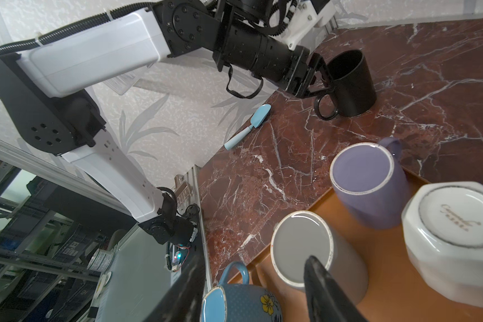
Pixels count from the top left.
If someone crossed the black mug at column 350, row 90 over to the gripper's opposite side, would it move left or right as seen by the camera?
Answer:
left
In standard image coordinates, is the x value of the black mug at column 350, row 90 greater than half the image width?
Answer:
yes
Someone faces the lens and wants the purple mug at column 367, row 175. Starting from the white mug at column 463, row 228, which way should they reach, their right or left?
Answer:
right
If a background remover erased everything farther away than the nearer of the black mug at column 350, row 90 and the purple mug at column 367, row 175, would the black mug at column 350, row 90 survive?
Answer:
no
To line up the gripper with the white mug at column 463, row 228, which way, left or right, should the gripper be moved in the camera's view?
Answer:
right
Cropping slivers off the image's upper edge, which object is lost sooner, the black mug at column 350, row 90 or the white mug at column 463, row 228?
Answer:
the black mug
